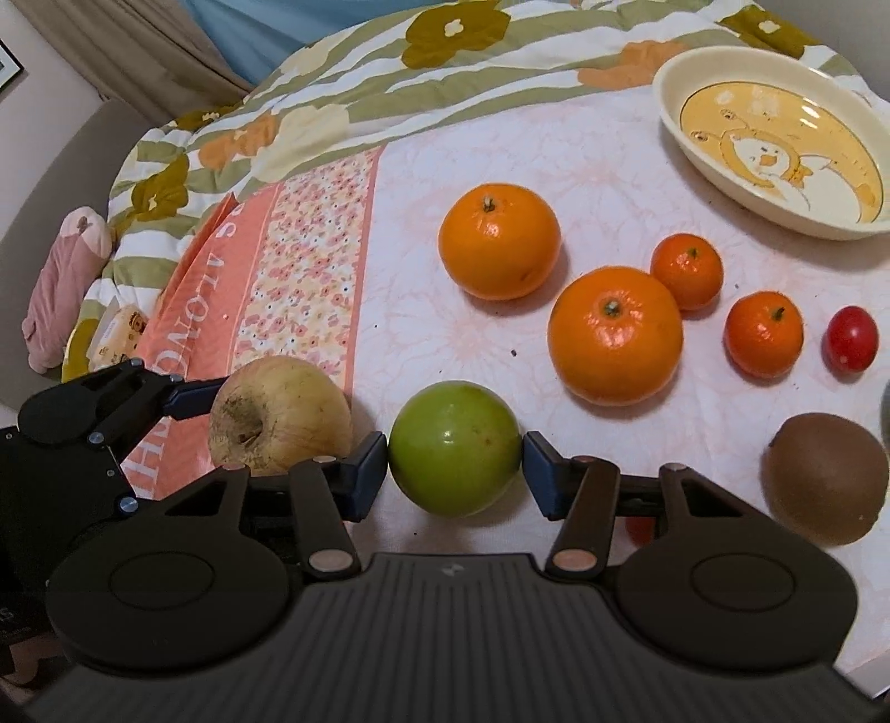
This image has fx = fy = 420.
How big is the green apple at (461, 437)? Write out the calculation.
Real size ≈ 4.5 cm
Edge pixels: (413, 502), (495, 394)
Size in the image = √((495 - 413)² + (502 - 394)²) = 136 px
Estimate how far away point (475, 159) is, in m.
0.277
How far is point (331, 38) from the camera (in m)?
0.908
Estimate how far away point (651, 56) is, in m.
0.526
